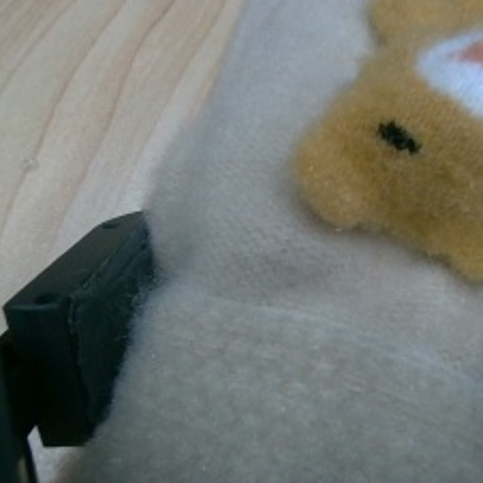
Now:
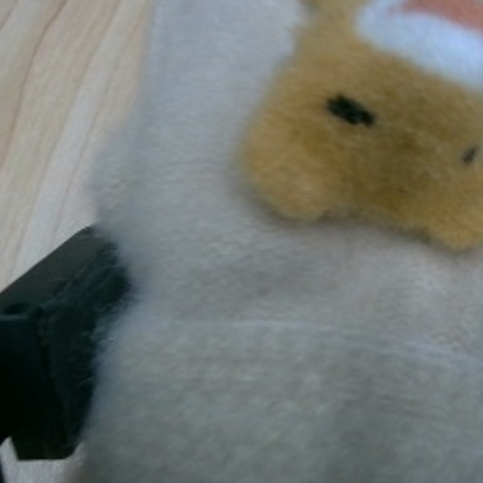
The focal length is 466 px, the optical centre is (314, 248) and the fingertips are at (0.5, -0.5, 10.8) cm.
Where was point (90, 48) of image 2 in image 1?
[188, 53]
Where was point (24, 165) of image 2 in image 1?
[118, 151]
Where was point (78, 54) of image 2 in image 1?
[176, 57]
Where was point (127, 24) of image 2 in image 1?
[222, 37]
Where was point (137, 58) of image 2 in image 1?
[219, 66]
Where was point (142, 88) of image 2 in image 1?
[216, 93]
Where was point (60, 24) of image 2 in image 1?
[163, 28]
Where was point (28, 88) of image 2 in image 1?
[128, 81]
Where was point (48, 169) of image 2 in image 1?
[140, 157]
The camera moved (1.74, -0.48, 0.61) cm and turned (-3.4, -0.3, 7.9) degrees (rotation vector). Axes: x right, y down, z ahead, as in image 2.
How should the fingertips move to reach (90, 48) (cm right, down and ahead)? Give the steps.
Same point in image 1: (188, 53)
Lens distortion: small
With the camera's turn undone = (188, 53) rotated by (3.4, 0.3, -7.9) degrees = (159, 40)
Parallax in x = 159 - 90 = 69 px
Pixels from centre = 159 - 314 = -155 px
Depth = (focal length * move right - pixels from centre * move ahead) / parallax = (466 * 1.74 - (-155) * 0.61) / 69 = (810.84 - (-94.55)) / 69 = 905.39 / 69 = 13.1 cm
Right of the camera = (x - centre x) * depth / focal length = (90 - 314) * 13.1 / 466 = -6.3 cm
Down from the camera = (y - centre y) * depth / focal length = (48 - 248) * 13.1 / 466 = -5.6 cm
Offset = (right, down, depth) - fingertips = (-6.3, -5.6, 13.1) - (0.5, -0.5, 10.8) = (-6.8, -5.1, 2.3) cm
Is that point where the fingertips would close? no
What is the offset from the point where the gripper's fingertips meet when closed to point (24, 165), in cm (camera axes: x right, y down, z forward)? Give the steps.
Same point in image 1: (118, 151)
Lens distortion: small
With the camera's turn undone = (118, 151) rotated by (3.4, 0.3, -7.9) degrees = (105, 150)
Parallax in x = 105 - 24 = 81 px
Pixels from centre = 105 - 314 = -209 px
Depth = (focal length * move right - pixels from centre * move ahead) / parallax = (466 * 1.74 - (-209) * 0.61) / 81 = (810.84 - (-127.49)) / 81 = 938.33 / 81 = 11.6 cm
Right of the camera = (x - centre x) * depth / focal length = (24 - 314) * 11.6 / 466 = -7.2 cm
Down from the camera = (y - centre y) * depth / focal length = (165 - 248) * 11.6 / 466 = -2.1 cm
Offset = (right, down, depth) - fingertips = (-7.2, -2.1, 11.6) - (0.5, -0.5, 10.8) = (-7.7, -1.6, 0.8) cm
Is that point where the fingertips would close? no
